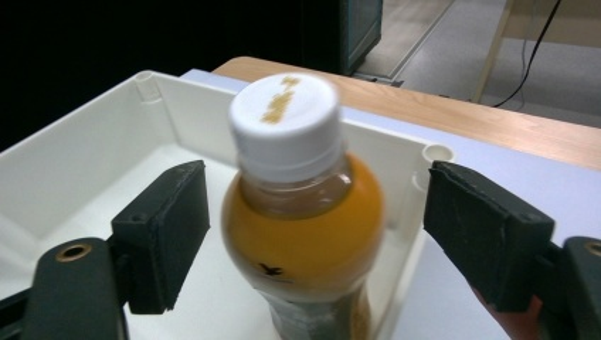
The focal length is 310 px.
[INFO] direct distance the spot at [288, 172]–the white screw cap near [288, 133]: 1.1 cm.
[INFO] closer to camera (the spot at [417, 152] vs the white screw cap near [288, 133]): The white screw cap near [288, 133].
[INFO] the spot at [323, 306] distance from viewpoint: 11.3 cm.
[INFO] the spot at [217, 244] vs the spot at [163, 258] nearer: The spot at [163, 258].
